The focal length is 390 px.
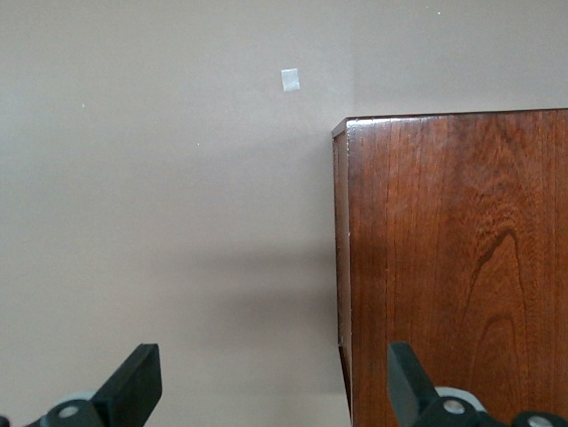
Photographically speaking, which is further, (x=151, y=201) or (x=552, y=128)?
(x=151, y=201)

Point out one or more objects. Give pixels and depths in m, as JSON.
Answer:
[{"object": "box", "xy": [465, 261], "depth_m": 0.384}]

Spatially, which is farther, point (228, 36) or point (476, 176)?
point (228, 36)

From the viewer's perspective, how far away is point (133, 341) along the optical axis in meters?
0.637

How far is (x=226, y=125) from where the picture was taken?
58.1 cm

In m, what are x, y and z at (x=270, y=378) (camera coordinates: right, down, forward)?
(-0.021, 0.269, 0.634)

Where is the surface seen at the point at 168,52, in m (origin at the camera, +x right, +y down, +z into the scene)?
(-0.168, -0.234, 0.568)

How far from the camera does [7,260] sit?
62.7 centimetres

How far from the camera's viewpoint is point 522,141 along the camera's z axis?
14.38 inches

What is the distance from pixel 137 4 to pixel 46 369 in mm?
598

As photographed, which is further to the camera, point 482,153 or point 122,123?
point 122,123

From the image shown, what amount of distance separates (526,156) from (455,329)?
184 millimetres

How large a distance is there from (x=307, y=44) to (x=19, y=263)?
0.565 m

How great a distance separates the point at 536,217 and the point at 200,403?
56.6 cm

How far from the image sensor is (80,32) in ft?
1.868

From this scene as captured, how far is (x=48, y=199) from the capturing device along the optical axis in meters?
0.609

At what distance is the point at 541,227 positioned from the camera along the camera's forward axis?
0.376 meters

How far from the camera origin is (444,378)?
0.404 meters
